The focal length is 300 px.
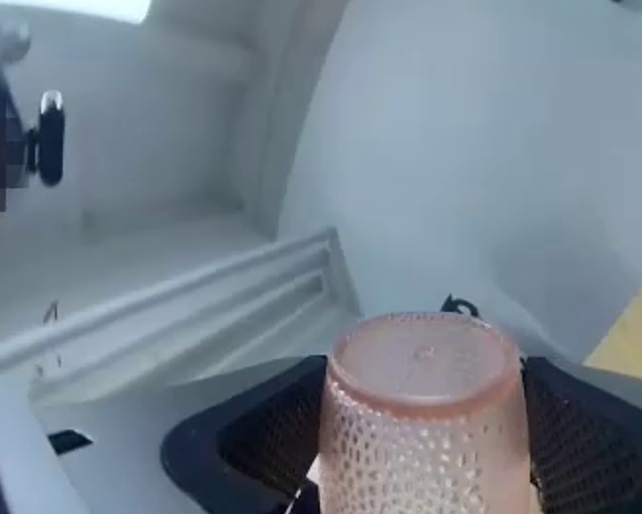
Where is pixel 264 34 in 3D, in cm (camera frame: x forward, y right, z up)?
(218.9, -60.0, 182.8)

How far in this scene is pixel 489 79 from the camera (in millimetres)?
1195

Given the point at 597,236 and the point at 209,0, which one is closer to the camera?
the point at 597,236

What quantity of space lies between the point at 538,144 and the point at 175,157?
2.64m

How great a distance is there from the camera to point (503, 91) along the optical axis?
1172mm

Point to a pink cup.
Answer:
[421,503]

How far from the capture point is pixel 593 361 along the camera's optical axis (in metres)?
0.45

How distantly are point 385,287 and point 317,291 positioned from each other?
1.870 ft

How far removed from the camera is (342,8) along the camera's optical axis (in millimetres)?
1688

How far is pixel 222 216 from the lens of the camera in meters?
2.78

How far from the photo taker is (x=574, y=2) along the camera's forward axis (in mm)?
770

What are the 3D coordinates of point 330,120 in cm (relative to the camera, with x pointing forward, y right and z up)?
(191.6, 3.0, 91.8)

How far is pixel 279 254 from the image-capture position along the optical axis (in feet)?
5.90

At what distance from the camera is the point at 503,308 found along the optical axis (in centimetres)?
152.1

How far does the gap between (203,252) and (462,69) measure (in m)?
2.17

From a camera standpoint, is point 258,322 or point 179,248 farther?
point 179,248

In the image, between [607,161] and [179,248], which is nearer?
[607,161]

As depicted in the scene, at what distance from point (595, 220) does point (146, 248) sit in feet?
9.47
